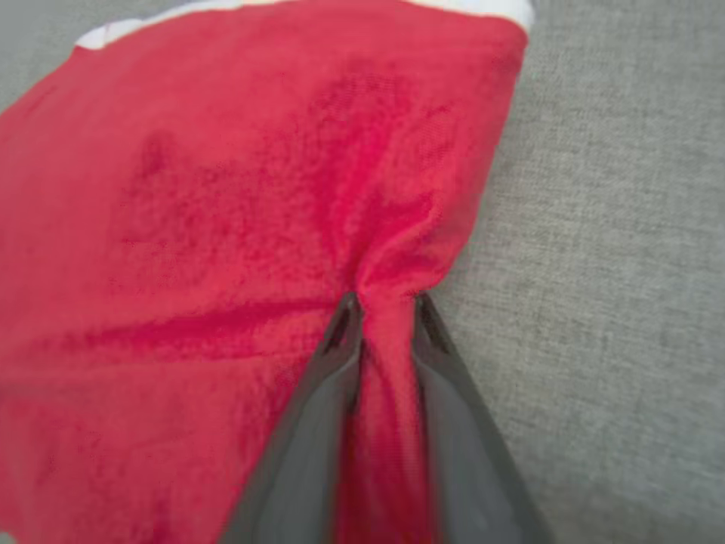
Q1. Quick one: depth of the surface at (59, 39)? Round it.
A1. Around 20 centimeters.

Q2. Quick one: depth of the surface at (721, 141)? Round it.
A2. Around 9 centimeters.

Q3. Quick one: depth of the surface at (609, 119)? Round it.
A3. Around 10 centimeters.

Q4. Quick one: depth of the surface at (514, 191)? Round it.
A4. Around 10 centimeters.

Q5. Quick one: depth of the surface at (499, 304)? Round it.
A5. Around 10 centimeters.

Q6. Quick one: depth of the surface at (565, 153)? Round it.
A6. Around 10 centimeters.

